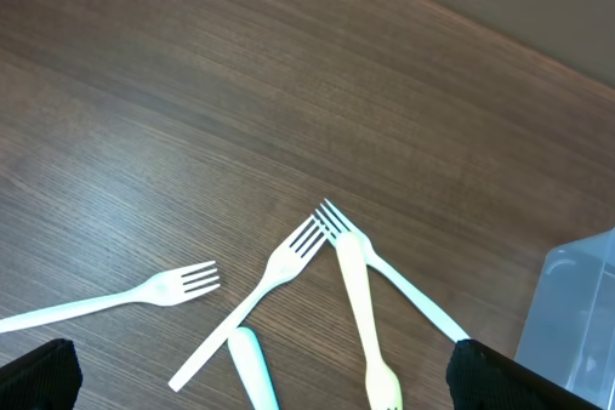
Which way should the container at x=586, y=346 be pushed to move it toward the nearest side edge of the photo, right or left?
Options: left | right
right
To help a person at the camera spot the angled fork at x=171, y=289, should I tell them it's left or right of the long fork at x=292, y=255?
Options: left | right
left
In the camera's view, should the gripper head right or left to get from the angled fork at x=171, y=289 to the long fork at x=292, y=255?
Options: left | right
right
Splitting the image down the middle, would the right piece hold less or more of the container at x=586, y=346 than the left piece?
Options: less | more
more
